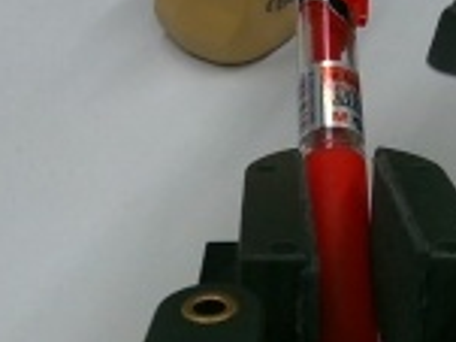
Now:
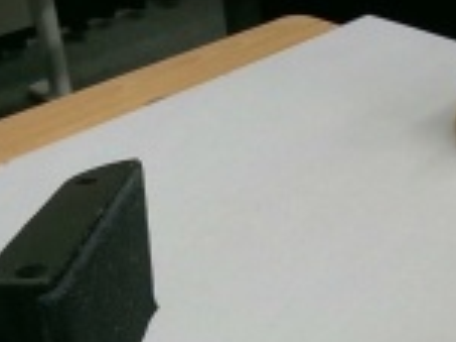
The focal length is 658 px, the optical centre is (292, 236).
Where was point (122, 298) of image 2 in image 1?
on the gripper
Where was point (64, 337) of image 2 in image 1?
on the gripper
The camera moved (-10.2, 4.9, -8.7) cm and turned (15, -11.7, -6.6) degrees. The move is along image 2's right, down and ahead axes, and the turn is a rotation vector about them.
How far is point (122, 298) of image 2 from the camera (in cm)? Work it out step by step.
Same point in image 1: it moves with the camera, so can't triangulate
Depth: about 9.8 cm
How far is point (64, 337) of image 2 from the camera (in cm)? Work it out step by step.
Same point in image 1: it moves with the camera, so can't triangulate
Depth: about 7.7 cm
